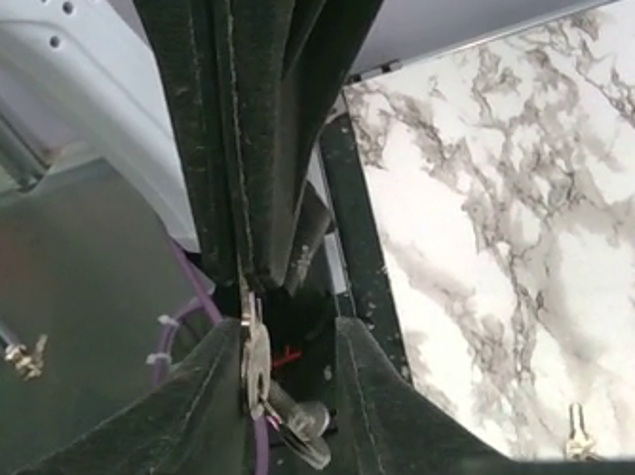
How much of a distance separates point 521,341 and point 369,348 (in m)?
0.415

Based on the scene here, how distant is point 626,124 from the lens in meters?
0.596

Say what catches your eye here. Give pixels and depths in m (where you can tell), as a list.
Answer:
- loose key (577, 434): 0.469 m
- small silver key (257, 346)

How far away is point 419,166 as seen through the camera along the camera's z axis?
63.3cm

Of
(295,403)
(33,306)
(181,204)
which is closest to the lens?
(181,204)

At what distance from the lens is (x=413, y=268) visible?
57.6cm

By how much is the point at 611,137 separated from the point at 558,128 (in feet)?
0.141

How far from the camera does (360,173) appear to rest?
2.125 ft

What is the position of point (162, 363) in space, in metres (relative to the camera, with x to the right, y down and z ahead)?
(-0.121, 0.099, 0.584)

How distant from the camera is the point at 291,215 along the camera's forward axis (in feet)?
0.459

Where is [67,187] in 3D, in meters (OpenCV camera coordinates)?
(-0.249, -0.050, 0.743)

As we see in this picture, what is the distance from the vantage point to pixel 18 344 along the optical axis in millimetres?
627

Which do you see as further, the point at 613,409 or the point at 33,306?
the point at 33,306

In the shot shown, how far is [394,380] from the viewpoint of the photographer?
0.108 meters

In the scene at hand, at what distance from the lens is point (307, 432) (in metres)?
0.512

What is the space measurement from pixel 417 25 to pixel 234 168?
2.124ft

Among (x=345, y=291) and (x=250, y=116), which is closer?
(x=250, y=116)

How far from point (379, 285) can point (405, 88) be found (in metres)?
0.211
